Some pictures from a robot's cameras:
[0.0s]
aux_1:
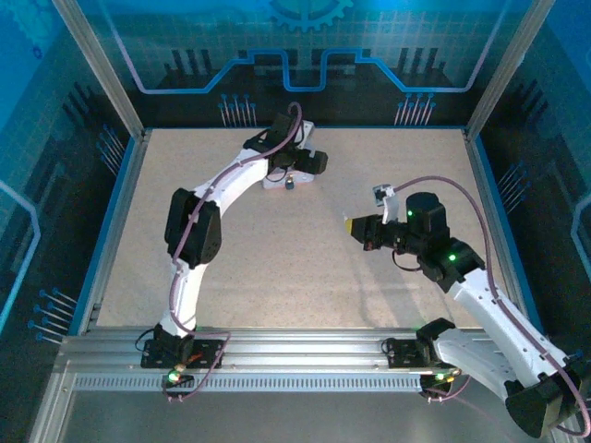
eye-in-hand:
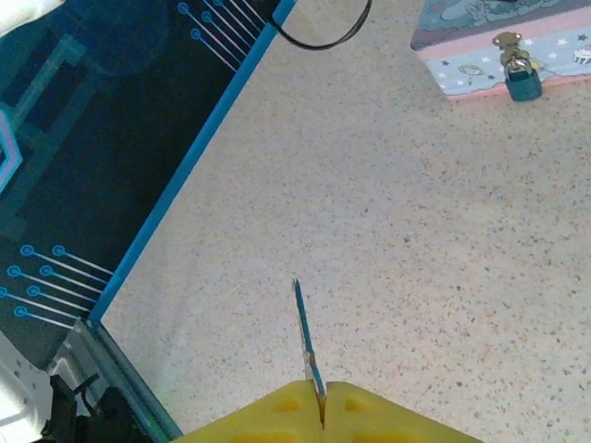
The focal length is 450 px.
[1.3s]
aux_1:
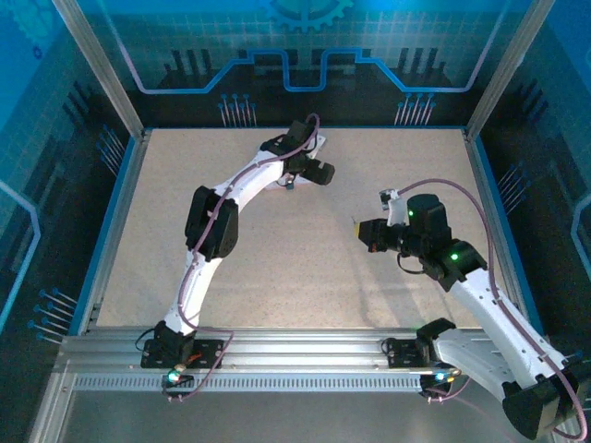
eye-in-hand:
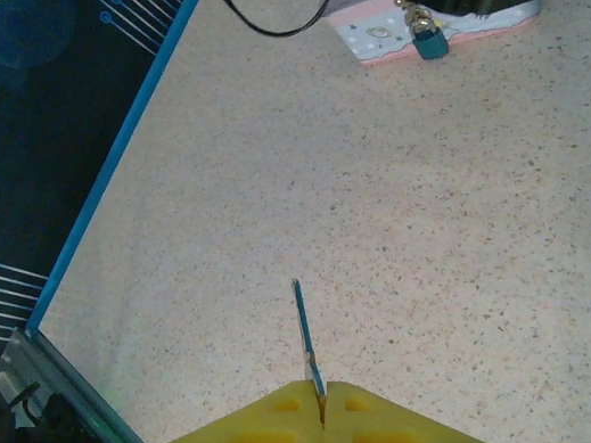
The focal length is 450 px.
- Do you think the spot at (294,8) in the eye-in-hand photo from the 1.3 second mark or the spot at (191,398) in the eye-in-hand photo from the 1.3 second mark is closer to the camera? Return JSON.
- {"estimate": "spot at (191,398) in the eye-in-hand photo from the 1.3 second mark"}
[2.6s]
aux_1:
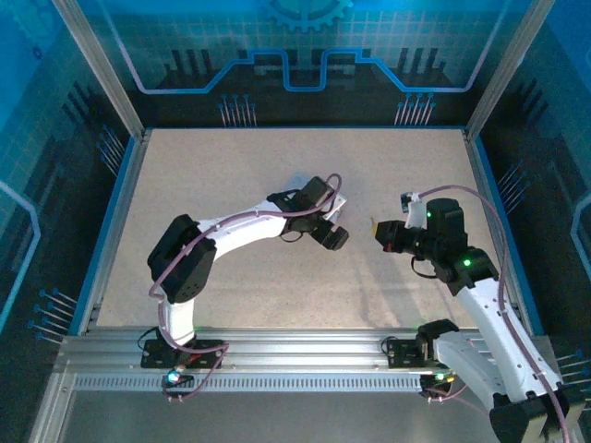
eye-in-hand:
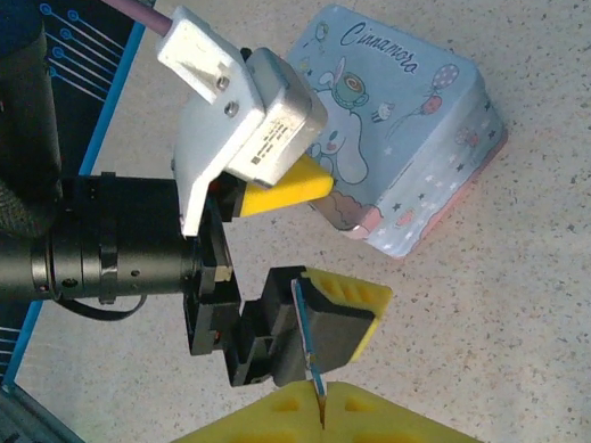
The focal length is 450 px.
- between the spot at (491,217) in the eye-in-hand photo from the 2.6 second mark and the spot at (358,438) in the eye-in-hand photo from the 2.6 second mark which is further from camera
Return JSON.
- {"estimate": "spot at (491,217) in the eye-in-hand photo from the 2.6 second mark"}
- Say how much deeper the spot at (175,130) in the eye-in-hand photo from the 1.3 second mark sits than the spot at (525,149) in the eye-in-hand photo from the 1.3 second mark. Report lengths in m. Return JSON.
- {"estimate_m": 0.338}
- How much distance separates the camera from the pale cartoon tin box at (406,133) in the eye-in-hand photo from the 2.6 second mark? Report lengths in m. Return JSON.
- {"estimate_m": 0.271}
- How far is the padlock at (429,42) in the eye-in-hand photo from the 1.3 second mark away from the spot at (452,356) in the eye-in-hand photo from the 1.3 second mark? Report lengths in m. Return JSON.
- {"estimate_m": 0.262}
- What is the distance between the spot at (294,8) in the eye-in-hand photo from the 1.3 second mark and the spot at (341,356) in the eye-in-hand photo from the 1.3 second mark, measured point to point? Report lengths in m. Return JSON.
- {"estimate_m": 0.445}
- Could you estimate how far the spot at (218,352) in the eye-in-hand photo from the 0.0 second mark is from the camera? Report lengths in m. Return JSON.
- {"estimate_m": 0.498}
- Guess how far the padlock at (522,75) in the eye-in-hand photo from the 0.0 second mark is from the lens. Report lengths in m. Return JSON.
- {"estimate_m": 0.371}
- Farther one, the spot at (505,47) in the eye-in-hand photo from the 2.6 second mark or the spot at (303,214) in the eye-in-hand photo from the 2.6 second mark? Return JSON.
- {"estimate": "spot at (303,214) in the eye-in-hand photo from the 2.6 second mark"}
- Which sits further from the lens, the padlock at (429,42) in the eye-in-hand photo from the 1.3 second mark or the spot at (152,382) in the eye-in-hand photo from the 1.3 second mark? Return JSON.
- {"estimate": "spot at (152,382) in the eye-in-hand photo from the 1.3 second mark"}
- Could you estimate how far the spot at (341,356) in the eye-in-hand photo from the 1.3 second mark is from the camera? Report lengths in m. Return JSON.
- {"estimate_m": 0.343}
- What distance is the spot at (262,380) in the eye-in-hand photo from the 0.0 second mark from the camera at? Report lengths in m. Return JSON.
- {"estimate_m": 0.435}
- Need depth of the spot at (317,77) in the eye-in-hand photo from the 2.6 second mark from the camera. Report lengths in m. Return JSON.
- {"estimate_m": 0.345}
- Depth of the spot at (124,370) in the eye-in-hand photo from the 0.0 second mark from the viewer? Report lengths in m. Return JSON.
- {"estimate_m": 0.599}
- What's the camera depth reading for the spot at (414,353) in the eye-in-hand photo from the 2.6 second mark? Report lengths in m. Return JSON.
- {"estimate_m": 0.299}
